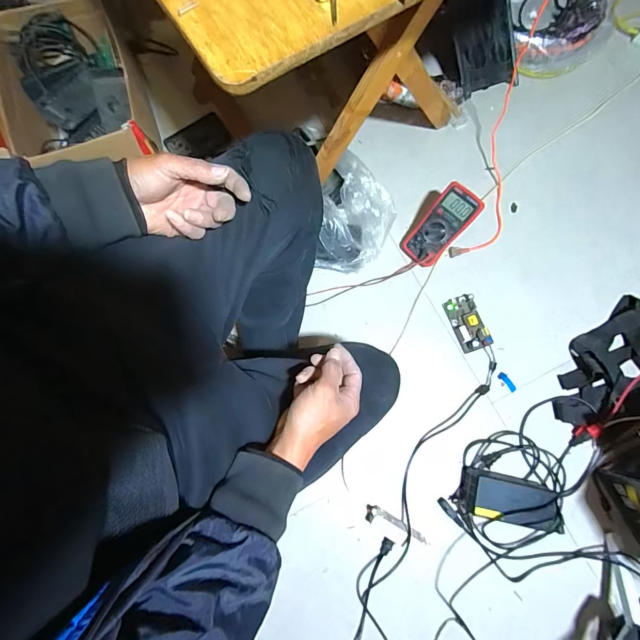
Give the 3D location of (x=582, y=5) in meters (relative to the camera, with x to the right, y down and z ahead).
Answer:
(0.689, -0.824, 0.992)

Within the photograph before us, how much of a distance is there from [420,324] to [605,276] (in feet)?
1.50

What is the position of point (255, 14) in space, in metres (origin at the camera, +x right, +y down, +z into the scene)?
(-0.068, -0.323, 0.399)

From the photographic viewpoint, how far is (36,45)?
32.97 inches

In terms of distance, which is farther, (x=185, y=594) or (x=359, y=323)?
(x=359, y=323)

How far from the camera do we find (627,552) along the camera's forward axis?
73.2cm

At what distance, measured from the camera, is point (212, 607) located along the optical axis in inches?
12.28

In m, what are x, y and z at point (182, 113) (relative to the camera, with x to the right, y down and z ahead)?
(-0.394, -0.590, 1.083)

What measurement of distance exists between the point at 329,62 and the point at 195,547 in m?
1.10

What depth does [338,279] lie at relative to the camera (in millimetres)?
914

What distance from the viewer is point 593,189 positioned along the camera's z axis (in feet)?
3.15

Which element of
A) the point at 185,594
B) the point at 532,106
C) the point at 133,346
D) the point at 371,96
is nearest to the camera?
the point at 185,594

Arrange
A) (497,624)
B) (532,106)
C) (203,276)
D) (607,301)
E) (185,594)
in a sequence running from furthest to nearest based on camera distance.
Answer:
(532,106) → (607,301) → (497,624) → (203,276) → (185,594)

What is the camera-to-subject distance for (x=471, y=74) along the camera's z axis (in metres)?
0.94

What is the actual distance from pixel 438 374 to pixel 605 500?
1.371 ft

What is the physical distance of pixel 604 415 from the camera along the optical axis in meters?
0.81

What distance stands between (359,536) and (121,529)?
0.60 meters

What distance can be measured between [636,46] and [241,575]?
4.891 ft

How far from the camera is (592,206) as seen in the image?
3.116 feet

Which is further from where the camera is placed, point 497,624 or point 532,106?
point 532,106

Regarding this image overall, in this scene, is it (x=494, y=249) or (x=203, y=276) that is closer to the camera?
(x=203, y=276)

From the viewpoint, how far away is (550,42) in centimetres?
97.7

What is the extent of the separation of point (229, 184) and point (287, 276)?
0.593 feet
